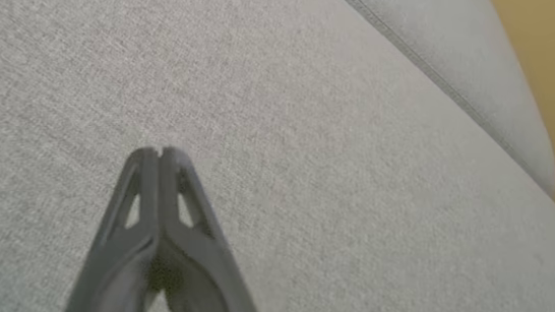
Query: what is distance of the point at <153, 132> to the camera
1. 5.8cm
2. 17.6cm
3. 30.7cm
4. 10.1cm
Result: 2
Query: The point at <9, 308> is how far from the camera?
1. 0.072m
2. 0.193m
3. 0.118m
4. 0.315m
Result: 3
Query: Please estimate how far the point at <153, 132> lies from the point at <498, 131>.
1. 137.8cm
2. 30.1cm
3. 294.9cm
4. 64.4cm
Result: 4
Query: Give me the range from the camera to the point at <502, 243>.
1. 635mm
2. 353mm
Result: 2
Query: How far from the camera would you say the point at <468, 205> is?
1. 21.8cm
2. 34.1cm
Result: 2
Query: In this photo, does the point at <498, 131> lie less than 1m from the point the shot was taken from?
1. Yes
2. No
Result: 1
